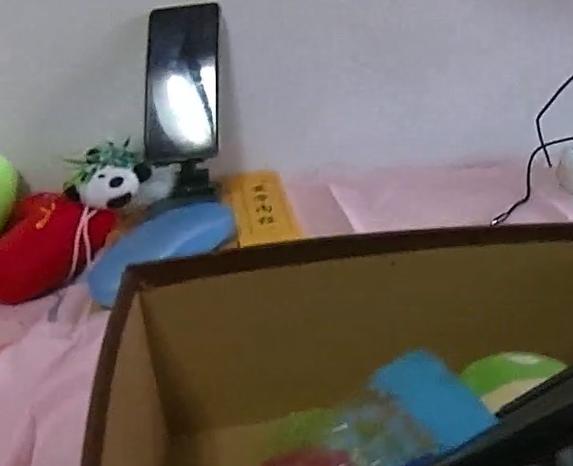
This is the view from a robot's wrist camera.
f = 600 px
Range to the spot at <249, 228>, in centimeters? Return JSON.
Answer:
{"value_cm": 54.2}
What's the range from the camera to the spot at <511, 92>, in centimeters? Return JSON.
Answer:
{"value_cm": 67.1}
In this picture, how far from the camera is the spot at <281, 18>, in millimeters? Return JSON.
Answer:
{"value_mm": 606}
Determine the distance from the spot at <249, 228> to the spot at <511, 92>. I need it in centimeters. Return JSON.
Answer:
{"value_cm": 36.5}
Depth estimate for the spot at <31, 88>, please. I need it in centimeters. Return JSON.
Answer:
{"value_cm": 59.0}
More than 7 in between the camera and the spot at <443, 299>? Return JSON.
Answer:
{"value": true}
